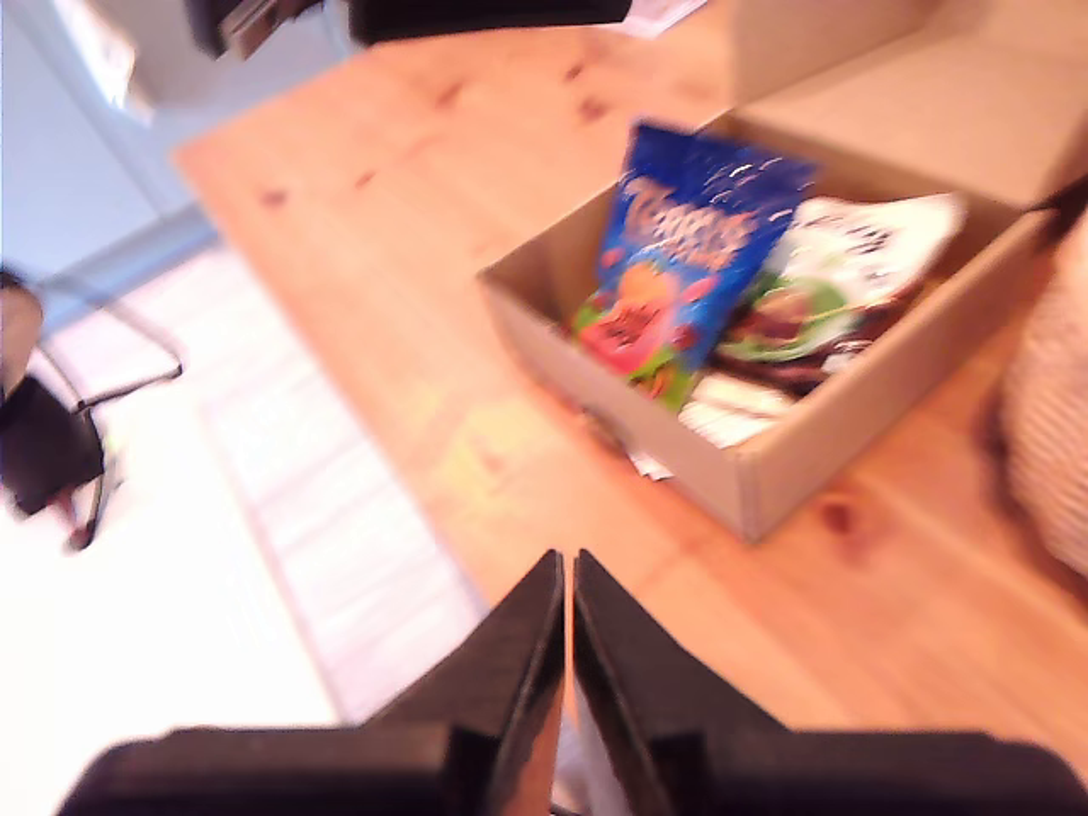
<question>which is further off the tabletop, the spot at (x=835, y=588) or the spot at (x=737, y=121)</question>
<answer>spot at (x=737, y=121)</answer>
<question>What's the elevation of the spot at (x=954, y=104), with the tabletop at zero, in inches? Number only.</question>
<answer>2.0</answer>
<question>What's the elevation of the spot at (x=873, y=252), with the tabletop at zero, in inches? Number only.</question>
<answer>1.8</answer>
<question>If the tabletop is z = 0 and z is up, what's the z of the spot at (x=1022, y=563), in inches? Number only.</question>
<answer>0.0</answer>
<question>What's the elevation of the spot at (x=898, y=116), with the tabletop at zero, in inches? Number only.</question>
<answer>2.2</answer>
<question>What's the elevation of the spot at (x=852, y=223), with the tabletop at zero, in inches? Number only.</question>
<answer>1.9</answer>
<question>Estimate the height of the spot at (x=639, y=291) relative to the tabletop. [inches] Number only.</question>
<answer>1.8</answer>
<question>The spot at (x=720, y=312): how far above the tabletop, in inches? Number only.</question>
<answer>2.0</answer>
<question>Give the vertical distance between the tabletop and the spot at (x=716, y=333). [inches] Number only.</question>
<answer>1.5</answer>
